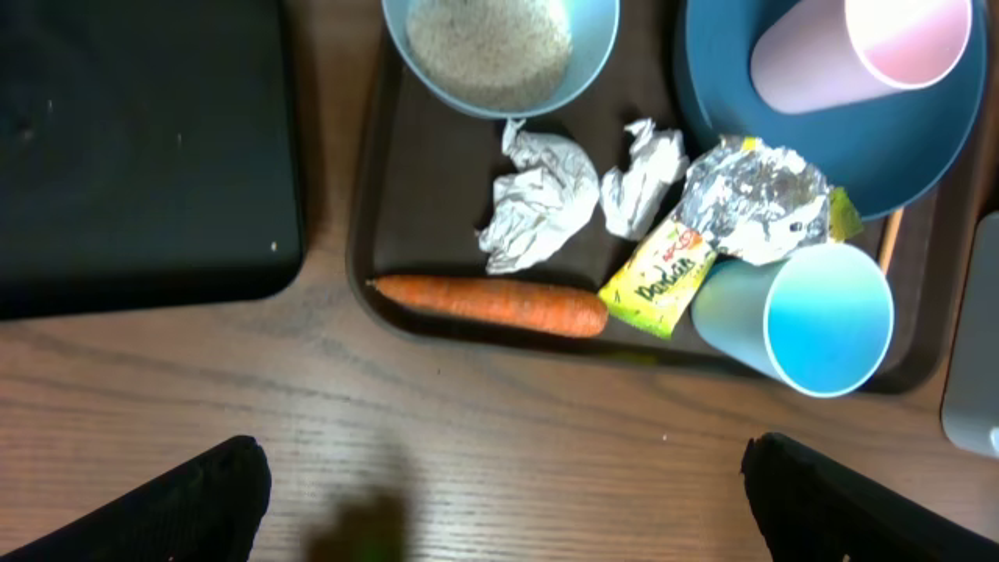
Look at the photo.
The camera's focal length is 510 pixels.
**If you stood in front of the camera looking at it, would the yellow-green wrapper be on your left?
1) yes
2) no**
1

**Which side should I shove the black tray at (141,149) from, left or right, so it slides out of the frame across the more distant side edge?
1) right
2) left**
2

